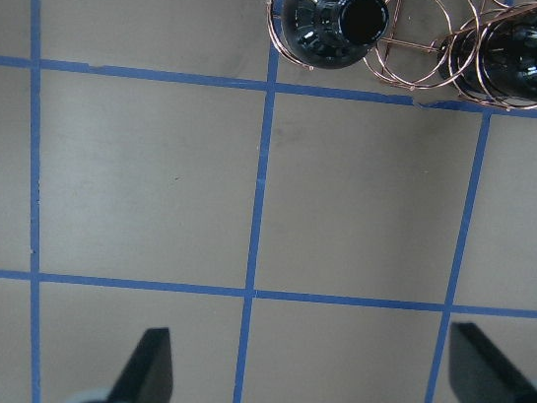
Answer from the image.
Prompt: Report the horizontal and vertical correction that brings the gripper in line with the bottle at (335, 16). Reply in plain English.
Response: Move 2.0 cm to the right and 12.5 cm up.

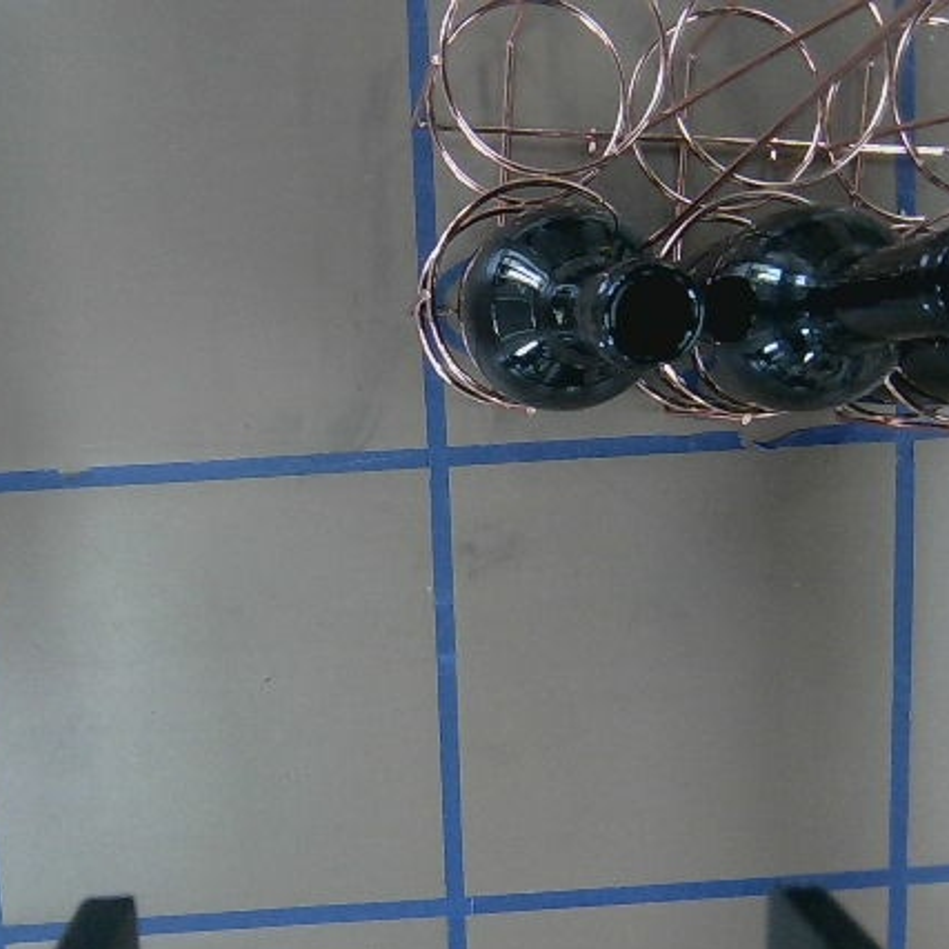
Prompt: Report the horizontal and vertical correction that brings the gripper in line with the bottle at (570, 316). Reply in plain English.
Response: Move 4.7 cm to the right and 10.5 cm up.

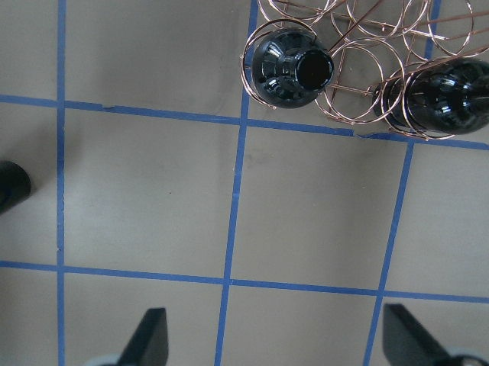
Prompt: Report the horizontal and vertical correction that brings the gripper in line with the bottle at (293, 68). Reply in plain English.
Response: Move 1.9 cm to the right and 12.4 cm up.

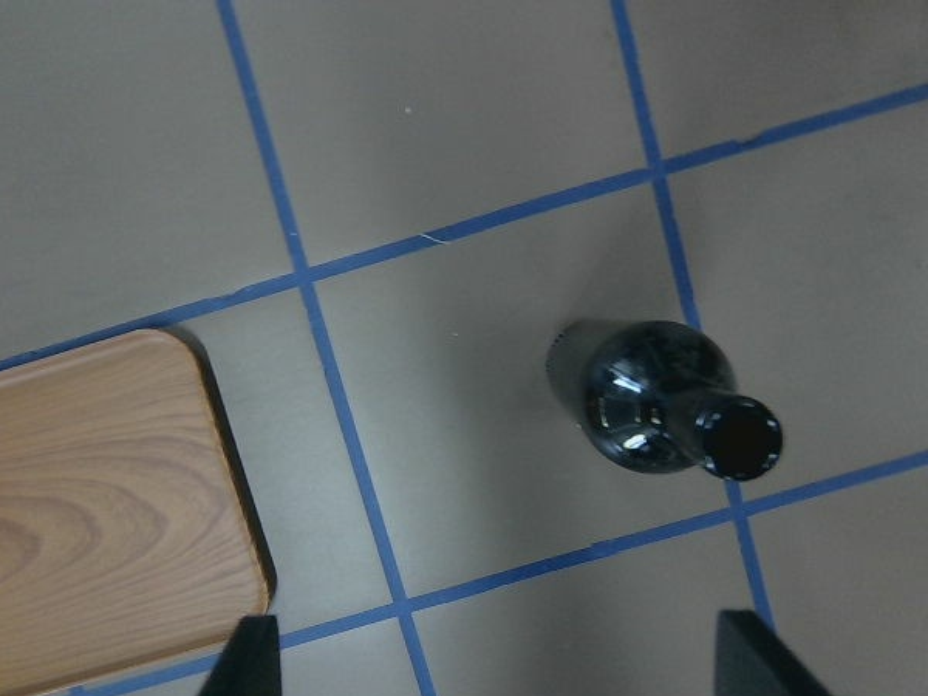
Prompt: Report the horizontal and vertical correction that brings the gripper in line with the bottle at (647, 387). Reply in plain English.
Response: Move 7.6 cm to the right and 3.5 cm up.

